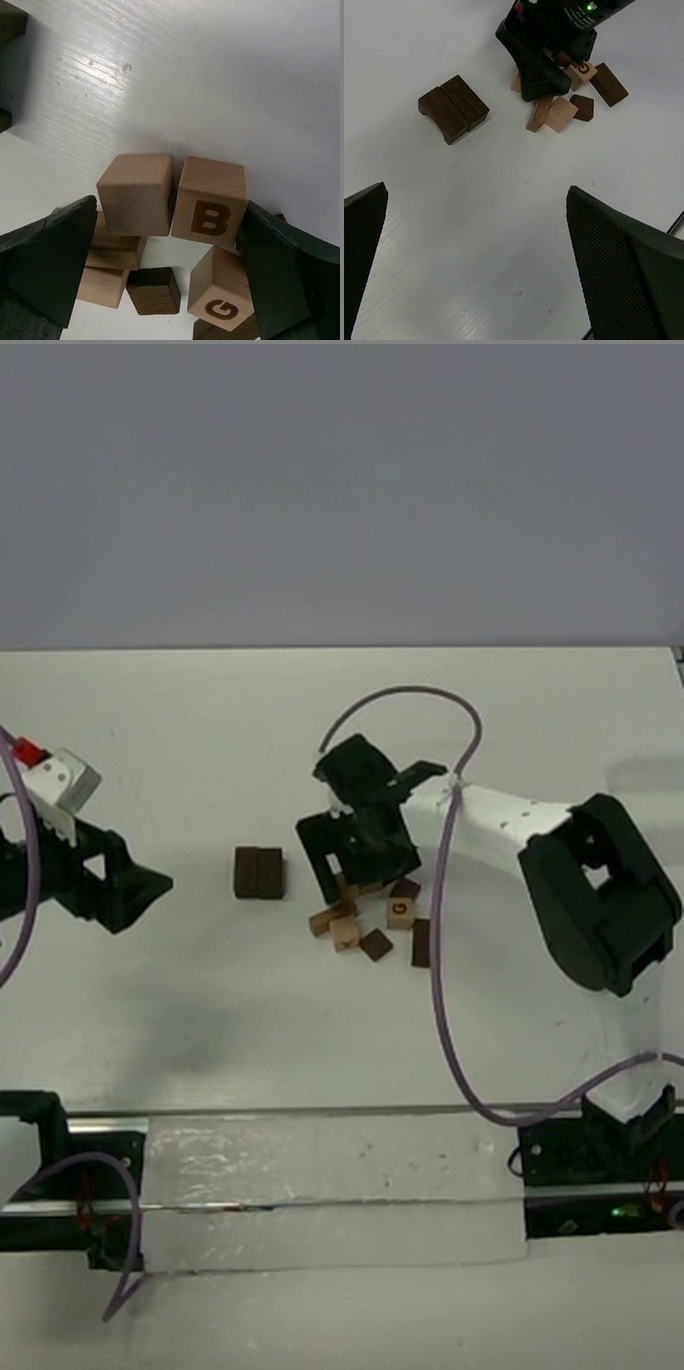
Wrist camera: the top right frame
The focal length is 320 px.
the wood blocks @ (560,113) lateral side relative to the gripper = Right.
the dark brown block @ (454,107) sideways correction = Left: 0.03 m.
the dark brown block @ (454,107) ahead of fingertips along the gripper's axis = 0.19 m.
fingers to the wood blocks @ (560,113) forward along the gripper's axis = 0.21 m.
